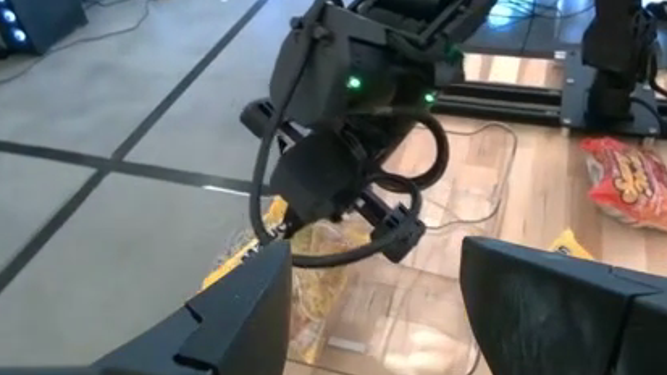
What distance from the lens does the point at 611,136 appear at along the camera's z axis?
2.406ft

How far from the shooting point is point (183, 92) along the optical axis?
263.4 centimetres

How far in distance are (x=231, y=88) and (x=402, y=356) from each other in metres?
2.27

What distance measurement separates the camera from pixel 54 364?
154.1 centimetres

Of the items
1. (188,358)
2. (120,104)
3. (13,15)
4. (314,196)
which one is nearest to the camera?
(188,358)

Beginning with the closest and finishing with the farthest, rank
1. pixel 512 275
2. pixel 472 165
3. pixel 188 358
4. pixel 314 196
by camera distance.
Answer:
1. pixel 188 358
2. pixel 512 275
3. pixel 314 196
4. pixel 472 165

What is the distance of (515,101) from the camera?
2.689 feet

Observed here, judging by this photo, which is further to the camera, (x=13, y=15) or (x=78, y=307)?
(x=13, y=15)

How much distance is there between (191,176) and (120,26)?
184.0 cm

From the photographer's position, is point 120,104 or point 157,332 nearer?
point 157,332

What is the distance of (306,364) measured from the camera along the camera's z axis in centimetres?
54.2

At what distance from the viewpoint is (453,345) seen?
0.54 m

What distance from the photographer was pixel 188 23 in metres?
3.28

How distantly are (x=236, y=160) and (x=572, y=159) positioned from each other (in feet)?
5.31

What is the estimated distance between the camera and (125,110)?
2.58 metres

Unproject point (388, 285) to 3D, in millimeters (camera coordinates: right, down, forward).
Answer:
(62, 112, 604)

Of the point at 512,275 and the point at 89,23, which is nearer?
the point at 512,275

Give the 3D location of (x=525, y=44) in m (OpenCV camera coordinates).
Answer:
(0.928, -0.692, 2.514)

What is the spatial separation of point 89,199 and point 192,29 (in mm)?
1528

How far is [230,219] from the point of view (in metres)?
1.91

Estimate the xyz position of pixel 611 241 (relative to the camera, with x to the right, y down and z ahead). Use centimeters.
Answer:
(32.3, 6.3, 61.1)

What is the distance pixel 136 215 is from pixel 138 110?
78.6 centimetres

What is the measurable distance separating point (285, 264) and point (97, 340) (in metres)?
1.71
